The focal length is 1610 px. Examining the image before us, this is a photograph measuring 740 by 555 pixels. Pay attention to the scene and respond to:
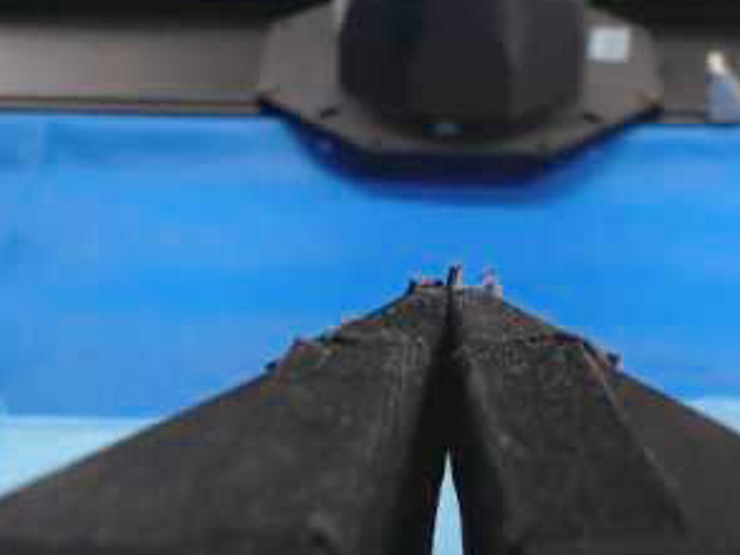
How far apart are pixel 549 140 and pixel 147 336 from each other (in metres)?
0.220

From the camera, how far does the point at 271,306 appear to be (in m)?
0.675

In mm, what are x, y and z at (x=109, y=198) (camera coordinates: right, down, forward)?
(-121, -37, 757)

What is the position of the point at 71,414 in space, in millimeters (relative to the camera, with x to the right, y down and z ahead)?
(-27, 13, 148)

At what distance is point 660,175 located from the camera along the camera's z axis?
29.94 inches

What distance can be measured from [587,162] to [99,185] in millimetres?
233

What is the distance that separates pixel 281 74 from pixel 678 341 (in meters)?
0.286

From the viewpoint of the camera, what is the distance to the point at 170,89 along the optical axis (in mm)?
854

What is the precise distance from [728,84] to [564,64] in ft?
0.298

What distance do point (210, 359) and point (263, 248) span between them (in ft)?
0.281

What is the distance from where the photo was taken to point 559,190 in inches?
29.57

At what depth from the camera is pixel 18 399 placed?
5.26 inches

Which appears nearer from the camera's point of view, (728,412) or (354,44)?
(728,412)

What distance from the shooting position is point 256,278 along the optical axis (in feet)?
2.274

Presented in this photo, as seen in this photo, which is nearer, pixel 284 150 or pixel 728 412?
pixel 728 412

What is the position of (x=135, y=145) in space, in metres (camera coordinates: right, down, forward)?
(-0.116, -0.066, 0.802)

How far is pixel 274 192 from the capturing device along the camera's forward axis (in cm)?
75.7

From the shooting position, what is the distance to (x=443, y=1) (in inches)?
29.09

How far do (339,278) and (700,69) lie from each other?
0.280 m

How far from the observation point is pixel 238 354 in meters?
0.646
